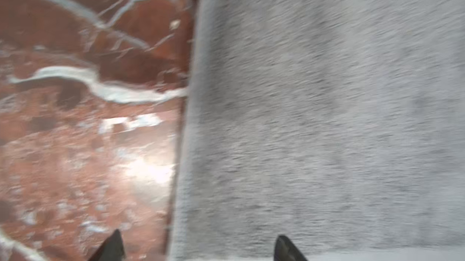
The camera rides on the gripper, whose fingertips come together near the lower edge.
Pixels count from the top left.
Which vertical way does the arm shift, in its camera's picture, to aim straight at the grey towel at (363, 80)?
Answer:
Up.
